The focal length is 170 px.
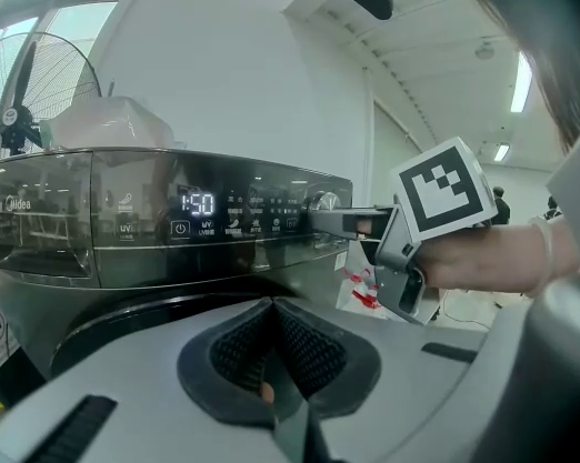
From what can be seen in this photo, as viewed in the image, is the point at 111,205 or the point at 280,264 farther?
the point at 280,264

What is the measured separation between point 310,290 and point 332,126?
4.623 ft

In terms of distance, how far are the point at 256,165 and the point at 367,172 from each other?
181.6 centimetres

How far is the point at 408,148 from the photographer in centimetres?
278.9

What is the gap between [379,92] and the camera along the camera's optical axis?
5.643 feet

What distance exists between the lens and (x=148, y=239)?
0.398ft

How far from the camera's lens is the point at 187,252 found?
14.6cm

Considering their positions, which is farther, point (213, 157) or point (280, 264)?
point (280, 264)

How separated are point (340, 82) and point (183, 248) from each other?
1.838 meters

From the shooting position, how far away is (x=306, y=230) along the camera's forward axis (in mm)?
243

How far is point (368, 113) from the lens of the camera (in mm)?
1536

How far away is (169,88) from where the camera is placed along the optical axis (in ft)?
1.768

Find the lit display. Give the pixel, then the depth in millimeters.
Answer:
[198, 204], 145 millimeters

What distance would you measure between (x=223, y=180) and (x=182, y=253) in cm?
8.5

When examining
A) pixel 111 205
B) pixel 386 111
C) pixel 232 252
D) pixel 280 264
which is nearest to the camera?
pixel 111 205

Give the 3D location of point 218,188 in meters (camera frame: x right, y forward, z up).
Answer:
(-0.071, 0.155, 0.043)

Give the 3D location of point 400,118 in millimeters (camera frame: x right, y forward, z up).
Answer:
(1933, 2269, 1859)

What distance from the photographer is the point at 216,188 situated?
0.502ft
